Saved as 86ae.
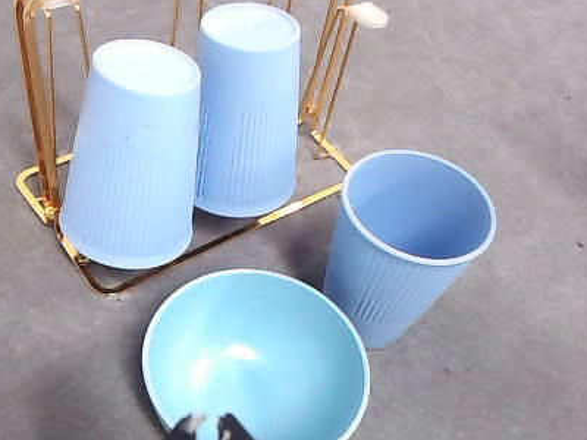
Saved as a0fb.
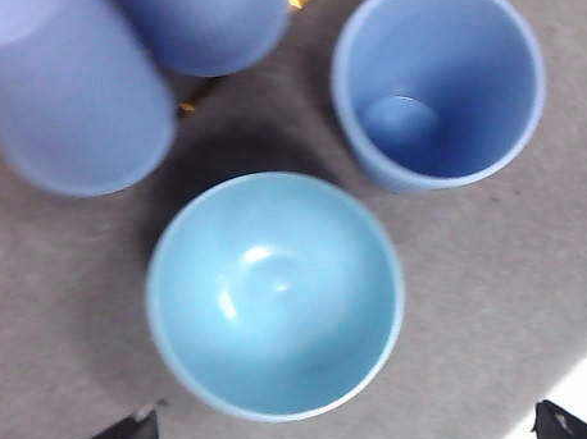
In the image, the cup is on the right.
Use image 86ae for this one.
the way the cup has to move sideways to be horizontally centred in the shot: right.
